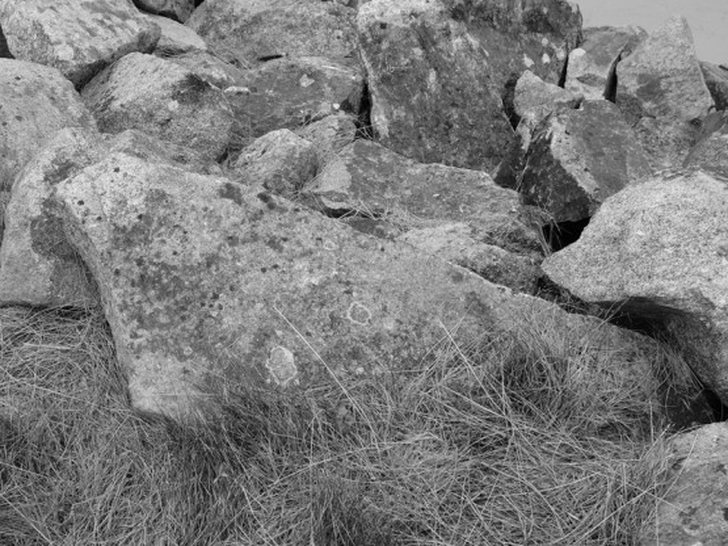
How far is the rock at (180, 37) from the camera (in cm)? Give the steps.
Edge pixels: (154, 47), (208, 47)
Real size ≈ 28.2 cm
Size in pixels = 208 - 154 = 54 px
Focal length ≈ 1030 px
Depth = focal length * real size / size in pixels = 1030 * 28.2 / 54 = 537.9 cm
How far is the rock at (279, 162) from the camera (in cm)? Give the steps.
Edge pixels: (242, 149), (315, 173)
Real size ≈ 31.2 cm
Size in pixels = sqrt((315 - 242)^2 + (173 - 149)^2) = 77 px
Depth = focal length * real size / size in pixels = 1030 * 31.2 / 77 = 417.4 cm
